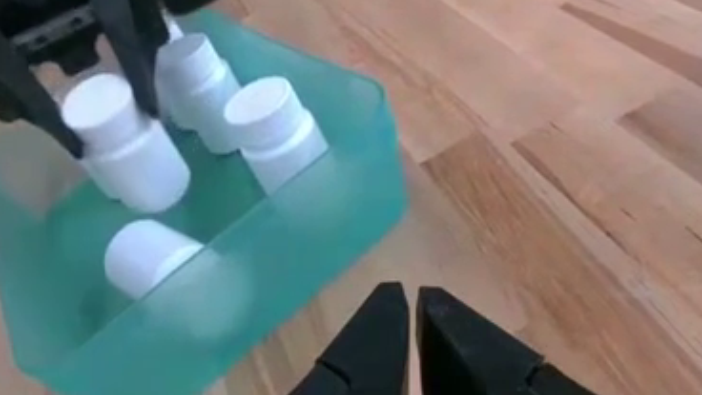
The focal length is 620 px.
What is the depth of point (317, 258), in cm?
27.7
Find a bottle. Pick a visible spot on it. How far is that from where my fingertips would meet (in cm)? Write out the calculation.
Where the fingertips would meet: at (420, 307), depth ≈ 10.9 cm
Bottle: at (275, 130), depth ≈ 28.6 cm
Ahead = object depth - fingertip depth = 28.6 - 10.9 = 17.7 cm
Right of the fingertips ≈ -5.0 cm
Down from the fingertips ≈ -5.2 cm
Total distance = √(ahead² + right² + down²) = √(17.7² + (-5.0)² + (-5.2)²) = 19.1 cm
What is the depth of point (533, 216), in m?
0.277
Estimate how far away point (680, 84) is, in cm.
30.2
